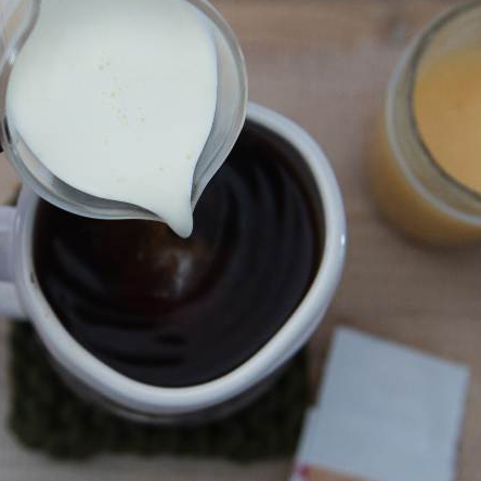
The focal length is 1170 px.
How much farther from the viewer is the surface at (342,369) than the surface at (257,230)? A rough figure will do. 0.06 m
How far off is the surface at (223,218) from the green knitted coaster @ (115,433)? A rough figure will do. 0.09 m
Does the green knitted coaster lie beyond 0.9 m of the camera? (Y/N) N
